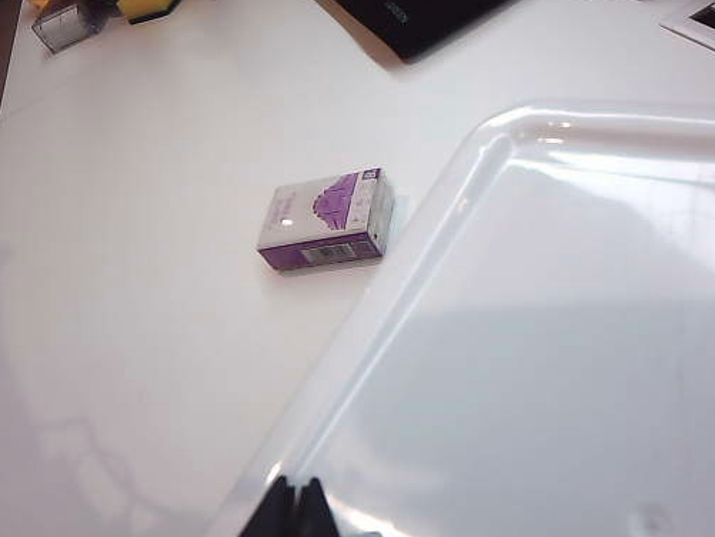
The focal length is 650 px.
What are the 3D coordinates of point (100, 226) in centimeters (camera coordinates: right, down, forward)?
(-21.3, -3.5, 53.9)

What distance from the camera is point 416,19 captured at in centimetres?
51.0

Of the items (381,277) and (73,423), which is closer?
(381,277)

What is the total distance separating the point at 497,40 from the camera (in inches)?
19.04

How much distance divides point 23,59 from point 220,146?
0.571 m

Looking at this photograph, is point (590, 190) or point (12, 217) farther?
point (12, 217)

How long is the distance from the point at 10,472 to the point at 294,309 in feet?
0.638

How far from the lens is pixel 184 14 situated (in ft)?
2.586

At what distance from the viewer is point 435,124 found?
0.446m

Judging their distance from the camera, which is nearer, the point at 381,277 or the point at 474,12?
the point at 381,277

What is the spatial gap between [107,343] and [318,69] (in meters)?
0.292

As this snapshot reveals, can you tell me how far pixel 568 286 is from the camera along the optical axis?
1.001ft

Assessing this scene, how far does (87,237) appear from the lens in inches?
21.07

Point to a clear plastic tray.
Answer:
[467, 183]

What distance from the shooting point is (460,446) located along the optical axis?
10.89 inches

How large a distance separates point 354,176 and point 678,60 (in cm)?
20.8

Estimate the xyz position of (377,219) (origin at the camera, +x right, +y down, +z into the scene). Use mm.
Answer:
(12, -29, 381)

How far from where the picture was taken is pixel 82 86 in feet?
2.523
